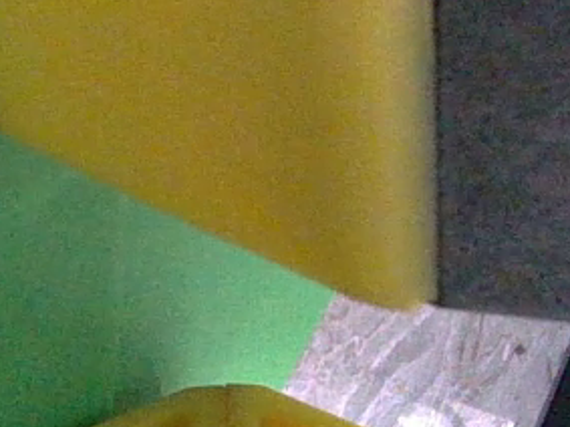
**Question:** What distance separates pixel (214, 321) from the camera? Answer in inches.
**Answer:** 4.0

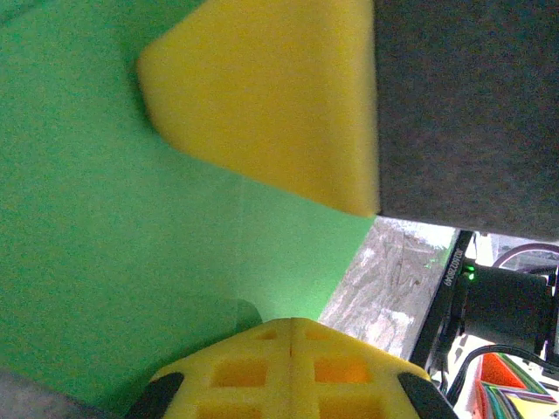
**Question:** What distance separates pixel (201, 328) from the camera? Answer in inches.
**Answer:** 3.1

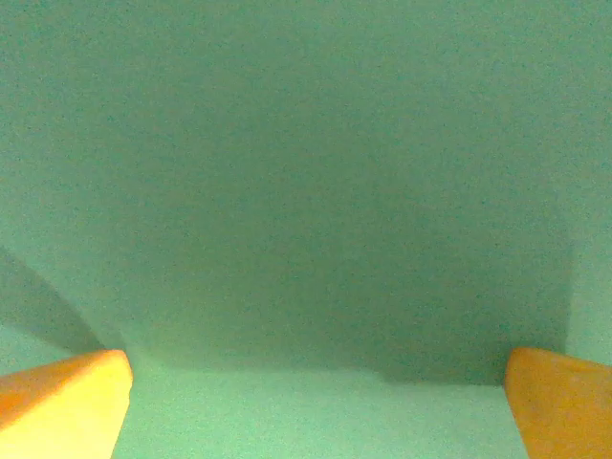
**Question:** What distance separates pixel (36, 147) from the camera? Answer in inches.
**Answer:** 3.3

